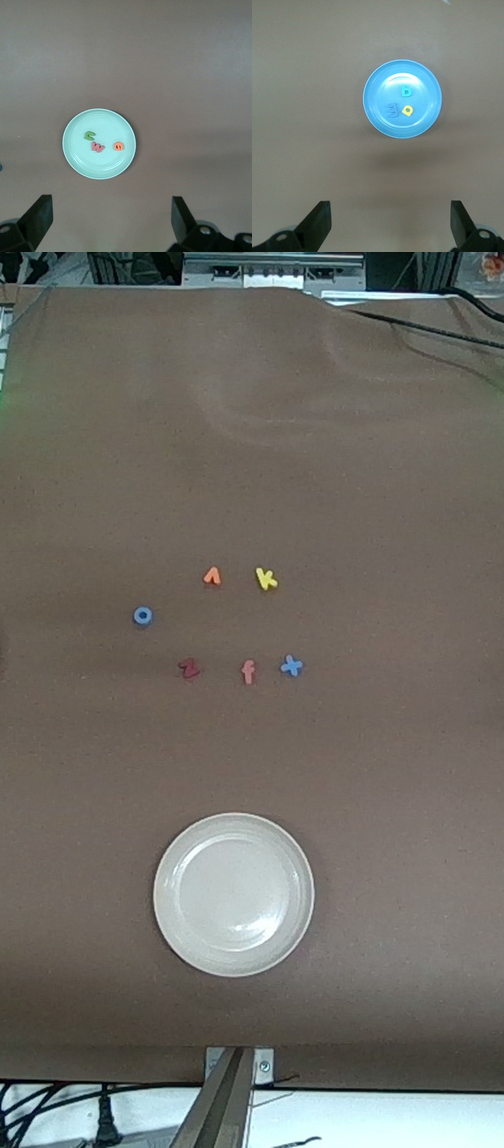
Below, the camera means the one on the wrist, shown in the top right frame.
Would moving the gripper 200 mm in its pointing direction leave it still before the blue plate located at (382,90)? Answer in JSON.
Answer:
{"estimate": true}
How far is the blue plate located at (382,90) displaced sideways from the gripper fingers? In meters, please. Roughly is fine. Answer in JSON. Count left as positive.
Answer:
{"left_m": 0.05}
